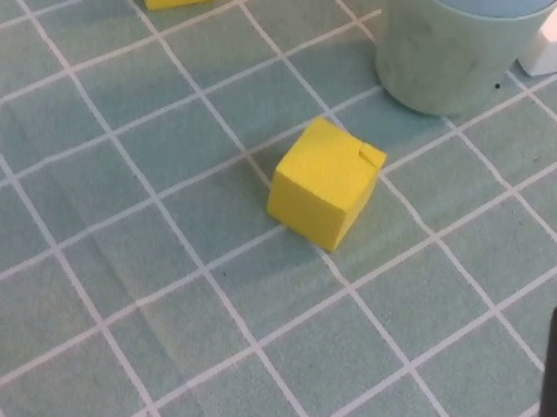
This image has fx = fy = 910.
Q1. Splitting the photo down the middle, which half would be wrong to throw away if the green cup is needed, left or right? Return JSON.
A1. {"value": "right"}

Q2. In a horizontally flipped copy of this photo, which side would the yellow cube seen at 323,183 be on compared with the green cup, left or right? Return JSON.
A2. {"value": "right"}

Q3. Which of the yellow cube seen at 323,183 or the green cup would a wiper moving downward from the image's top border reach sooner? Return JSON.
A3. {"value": "the green cup"}

